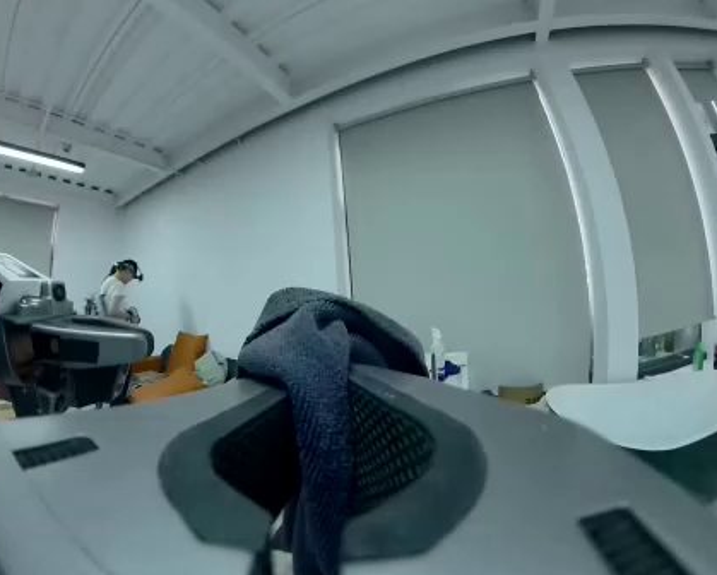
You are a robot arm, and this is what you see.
nearer of point column 341, row 148 and point column 490, row 148 = point column 490, row 148
farther target (point column 177, row 141, point column 353, row 69) = point column 177, row 141
point column 341, row 148 to point column 177, row 141 dist (m) = 1.8
range to point column 548, row 353 (m) = 1.4
point column 498, row 33 z-depth (m) = 1.0
distance between point column 515, row 329 and point column 498, row 33 (m) = 1.8
